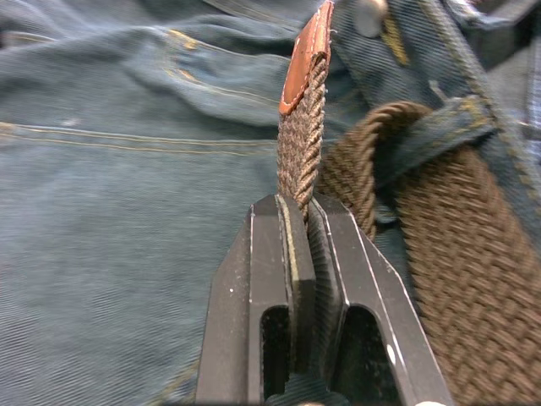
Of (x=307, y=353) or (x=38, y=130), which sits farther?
(x=38, y=130)

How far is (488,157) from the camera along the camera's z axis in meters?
0.104

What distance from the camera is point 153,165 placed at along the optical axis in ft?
0.493

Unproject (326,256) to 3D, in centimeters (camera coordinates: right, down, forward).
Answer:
(1.1, 1.1, 6.6)

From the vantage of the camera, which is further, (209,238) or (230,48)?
(230,48)

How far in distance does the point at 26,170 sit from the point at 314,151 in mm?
138

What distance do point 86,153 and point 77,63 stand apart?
0.199 feet

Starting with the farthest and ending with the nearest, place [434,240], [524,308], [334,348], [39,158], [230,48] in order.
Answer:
[230,48]
[39,158]
[434,240]
[524,308]
[334,348]

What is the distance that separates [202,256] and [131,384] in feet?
0.149

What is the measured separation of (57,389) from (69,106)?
0.130 meters

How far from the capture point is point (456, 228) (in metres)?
0.103

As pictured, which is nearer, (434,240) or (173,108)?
(434,240)

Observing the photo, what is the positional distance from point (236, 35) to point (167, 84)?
60mm

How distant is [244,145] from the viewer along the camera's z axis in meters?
0.158

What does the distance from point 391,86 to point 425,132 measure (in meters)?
0.035

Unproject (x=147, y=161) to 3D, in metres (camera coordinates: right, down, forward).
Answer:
(-0.056, -0.019, 0.151)

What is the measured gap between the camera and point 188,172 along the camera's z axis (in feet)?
0.487

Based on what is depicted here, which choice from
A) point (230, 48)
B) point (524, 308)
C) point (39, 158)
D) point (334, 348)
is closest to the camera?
point (334, 348)

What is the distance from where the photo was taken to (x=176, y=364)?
0.332 ft

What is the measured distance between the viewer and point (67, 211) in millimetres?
134

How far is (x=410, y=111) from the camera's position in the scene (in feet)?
0.376

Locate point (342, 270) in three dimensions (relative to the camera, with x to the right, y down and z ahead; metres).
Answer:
(0.014, 0.013, 0.063)

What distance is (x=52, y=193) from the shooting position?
14.0 cm
